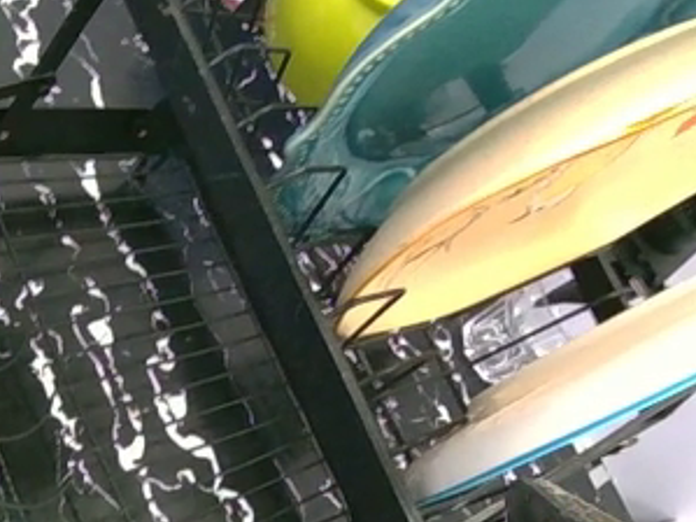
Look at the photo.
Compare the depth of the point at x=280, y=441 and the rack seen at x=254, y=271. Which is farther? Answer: the point at x=280, y=441
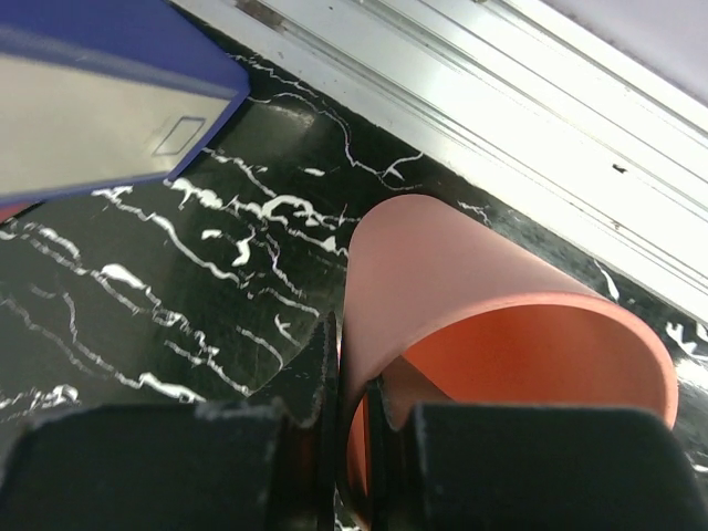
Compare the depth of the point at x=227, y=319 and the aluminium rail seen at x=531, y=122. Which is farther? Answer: the point at x=227, y=319
